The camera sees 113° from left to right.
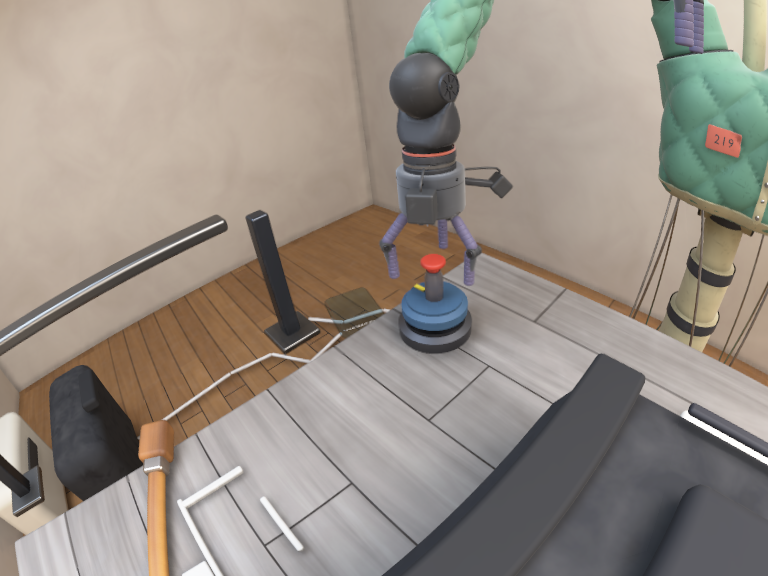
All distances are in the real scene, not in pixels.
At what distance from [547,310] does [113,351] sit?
2.136 meters

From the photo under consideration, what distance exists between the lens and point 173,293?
208.9 cm

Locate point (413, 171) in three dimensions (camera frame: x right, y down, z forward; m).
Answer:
(0.033, -0.132, 0.427)

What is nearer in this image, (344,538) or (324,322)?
(344,538)

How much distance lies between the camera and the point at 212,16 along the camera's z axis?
5.187 ft

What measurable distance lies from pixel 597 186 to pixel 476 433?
59.87 inches

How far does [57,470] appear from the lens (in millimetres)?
749

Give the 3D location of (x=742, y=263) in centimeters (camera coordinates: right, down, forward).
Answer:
(145.4, -9.9, 110.1)

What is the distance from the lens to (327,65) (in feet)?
7.128

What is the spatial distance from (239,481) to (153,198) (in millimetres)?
1908

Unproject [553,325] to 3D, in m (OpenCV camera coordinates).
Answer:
(0.260, 0.058, 0.556)

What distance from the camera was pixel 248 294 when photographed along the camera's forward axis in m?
2.074

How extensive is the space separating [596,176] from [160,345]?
2.267 meters

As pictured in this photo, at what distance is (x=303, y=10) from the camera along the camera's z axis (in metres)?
1.894

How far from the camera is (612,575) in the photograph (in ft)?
0.518

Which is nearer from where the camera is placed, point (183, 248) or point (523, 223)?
point (183, 248)

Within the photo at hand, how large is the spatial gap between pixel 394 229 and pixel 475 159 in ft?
5.593

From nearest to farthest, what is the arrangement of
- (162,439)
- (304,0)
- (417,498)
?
(417,498) < (162,439) < (304,0)

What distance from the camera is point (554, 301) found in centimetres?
60.2

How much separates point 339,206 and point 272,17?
137.0 centimetres

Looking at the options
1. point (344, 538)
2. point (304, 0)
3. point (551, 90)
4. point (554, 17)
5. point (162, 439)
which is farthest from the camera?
point (304, 0)

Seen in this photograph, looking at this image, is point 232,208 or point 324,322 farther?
point 232,208

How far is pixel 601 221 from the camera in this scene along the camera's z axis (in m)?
1.585
